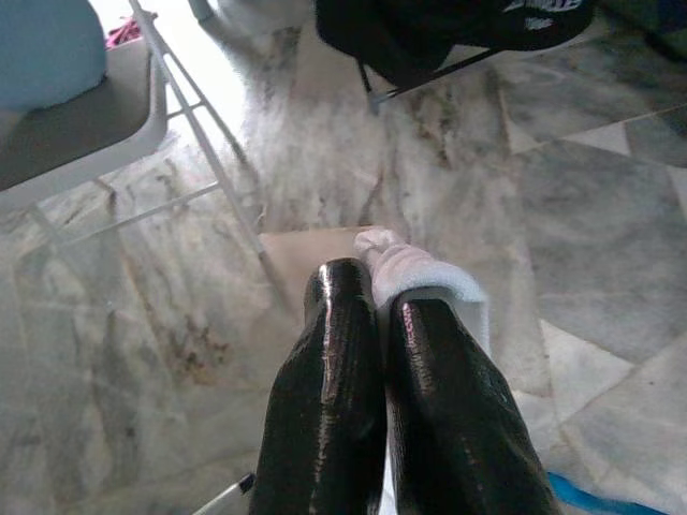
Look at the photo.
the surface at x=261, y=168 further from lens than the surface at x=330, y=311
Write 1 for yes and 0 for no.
1
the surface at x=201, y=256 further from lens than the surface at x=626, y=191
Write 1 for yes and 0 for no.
1
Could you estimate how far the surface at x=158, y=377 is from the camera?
About 88.9 centimetres
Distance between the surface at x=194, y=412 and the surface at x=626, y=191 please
About 94.7 centimetres
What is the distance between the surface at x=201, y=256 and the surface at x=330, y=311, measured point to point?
About 99.0 centimetres
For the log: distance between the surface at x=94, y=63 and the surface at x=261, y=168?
About 41.6 centimetres
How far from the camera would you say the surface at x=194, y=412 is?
About 83.8 centimetres
